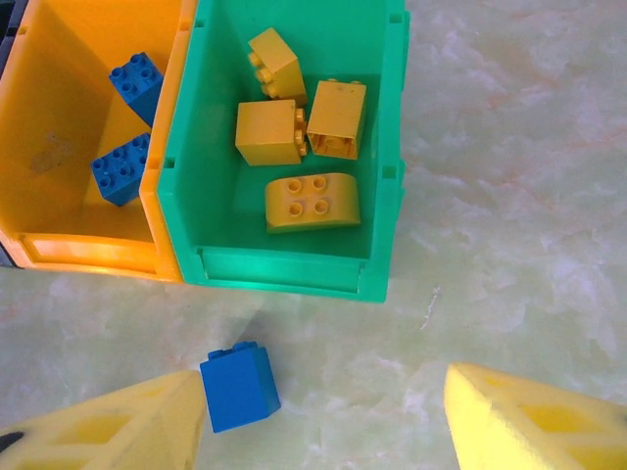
<question>Suppose the orange bin near (64, 115) gets bumped rightward in the photo. Does that move it toward the centre?</question>
<answer>Yes.</answer>
<question>Seen from the camera, to align the gripper with the blue brick near (240, 389), should I move the gripper right or left?</question>
<answer>Left.</answer>
